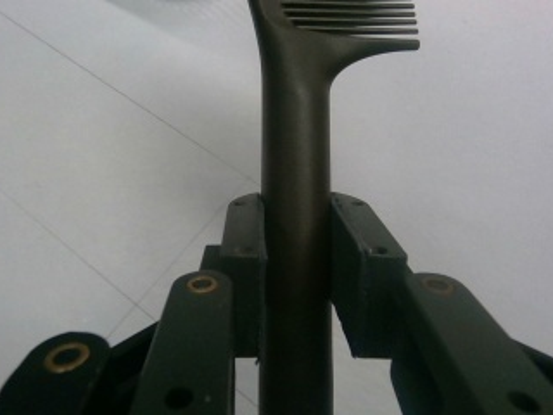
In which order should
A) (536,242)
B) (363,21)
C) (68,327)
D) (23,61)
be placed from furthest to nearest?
(23,61)
(536,242)
(68,327)
(363,21)

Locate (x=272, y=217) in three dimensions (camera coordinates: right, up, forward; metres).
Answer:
(-0.001, -0.002, 0.087)

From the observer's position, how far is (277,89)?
0.283 feet

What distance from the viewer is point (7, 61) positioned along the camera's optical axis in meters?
0.24

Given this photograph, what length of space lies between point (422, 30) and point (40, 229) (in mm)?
292

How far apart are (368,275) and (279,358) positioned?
1.21 inches

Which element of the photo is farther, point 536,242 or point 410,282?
point 536,242

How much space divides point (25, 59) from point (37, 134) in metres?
0.07

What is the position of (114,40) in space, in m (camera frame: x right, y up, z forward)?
(-0.114, 0.118, 0.259)

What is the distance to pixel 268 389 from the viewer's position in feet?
0.29

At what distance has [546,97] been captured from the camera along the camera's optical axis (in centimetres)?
26.5

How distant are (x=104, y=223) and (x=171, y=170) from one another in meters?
0.05

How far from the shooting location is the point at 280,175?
0.09 meters

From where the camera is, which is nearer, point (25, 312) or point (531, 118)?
point (25, 312)

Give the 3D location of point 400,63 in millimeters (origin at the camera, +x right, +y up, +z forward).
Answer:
(87, 102, 269)

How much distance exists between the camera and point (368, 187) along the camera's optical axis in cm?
22.4

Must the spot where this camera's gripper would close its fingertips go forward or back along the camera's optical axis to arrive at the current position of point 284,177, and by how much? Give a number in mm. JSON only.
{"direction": "back", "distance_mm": 28}

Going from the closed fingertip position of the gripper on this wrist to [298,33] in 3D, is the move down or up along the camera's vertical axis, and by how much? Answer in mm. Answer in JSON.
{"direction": "up", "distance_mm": 46}

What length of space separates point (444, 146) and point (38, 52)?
278 millimetres

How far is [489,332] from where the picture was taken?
0.06m

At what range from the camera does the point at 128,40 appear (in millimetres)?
260

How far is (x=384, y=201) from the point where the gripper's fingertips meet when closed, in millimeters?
123

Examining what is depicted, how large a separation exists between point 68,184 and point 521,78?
30.9cm

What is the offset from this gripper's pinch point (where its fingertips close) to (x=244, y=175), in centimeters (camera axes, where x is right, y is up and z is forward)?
(-2.3, 2.5, 10.8)

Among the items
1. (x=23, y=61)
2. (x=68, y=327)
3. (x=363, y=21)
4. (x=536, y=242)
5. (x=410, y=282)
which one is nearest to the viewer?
(x=410, y=282)

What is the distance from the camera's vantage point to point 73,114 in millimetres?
230
